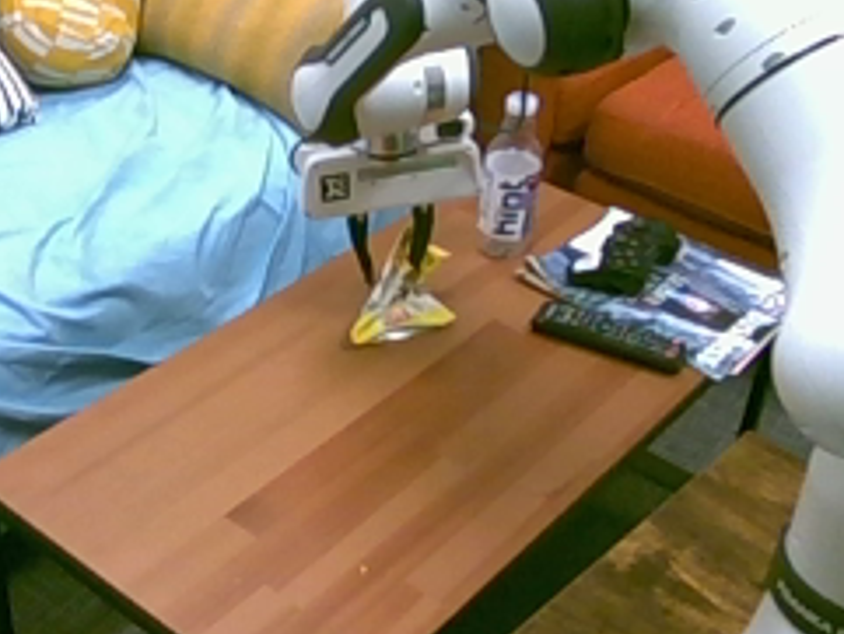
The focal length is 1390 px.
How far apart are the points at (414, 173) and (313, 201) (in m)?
0.112
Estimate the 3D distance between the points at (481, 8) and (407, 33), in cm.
6.8
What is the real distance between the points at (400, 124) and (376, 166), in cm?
15.7
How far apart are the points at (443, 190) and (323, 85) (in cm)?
26.8
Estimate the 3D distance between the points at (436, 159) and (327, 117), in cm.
22.8
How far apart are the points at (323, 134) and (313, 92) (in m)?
0.041
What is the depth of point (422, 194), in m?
1.491
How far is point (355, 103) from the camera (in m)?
1.254
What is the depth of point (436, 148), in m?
1.455
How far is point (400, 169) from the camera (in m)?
1.476
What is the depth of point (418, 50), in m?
1.166
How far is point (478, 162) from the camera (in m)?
1.477
